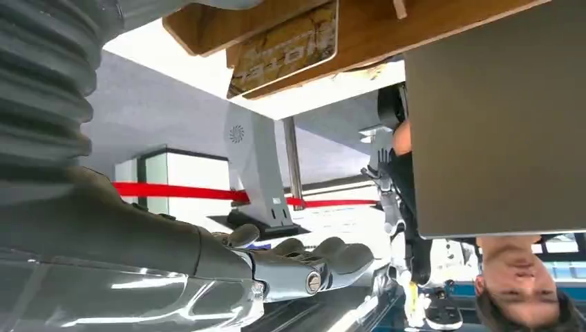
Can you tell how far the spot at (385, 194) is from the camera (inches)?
It's 73.7 in away.
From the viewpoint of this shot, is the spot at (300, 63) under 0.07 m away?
no
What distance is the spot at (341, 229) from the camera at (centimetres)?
I'd say 663.2 cm.
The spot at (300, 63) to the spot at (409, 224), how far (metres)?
About 1.840 m.
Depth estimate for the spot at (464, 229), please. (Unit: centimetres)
It's 22.4 cm away.
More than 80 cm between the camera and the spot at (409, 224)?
yes
